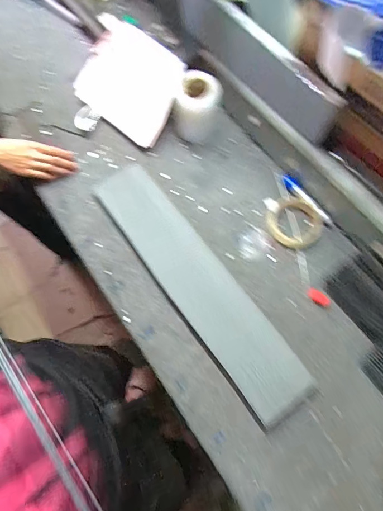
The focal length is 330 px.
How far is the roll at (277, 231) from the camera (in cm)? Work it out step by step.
Edge pixels: (273, 201), (314, 243)
True span ≈ 10.7 cm
Apparent span = √((314 − 273)² + (243 − 201)²) = 59 px
Distance from the camera = focal length × true span ÷ apparent span = 330 × 10.7 ÷ 59 = 59.8 cm
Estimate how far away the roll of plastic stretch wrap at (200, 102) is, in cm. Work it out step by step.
Edge pixels: (205, 72), (189, 143)
True span ≈ 13.9 cm
Apparent span = √((205 − 189)² + (143 − 72)²) = 73 px
Distance from the camera = focal length × true span ÷ apparent span = 330 × 13.9 ÷ 73 = 62.8 cm
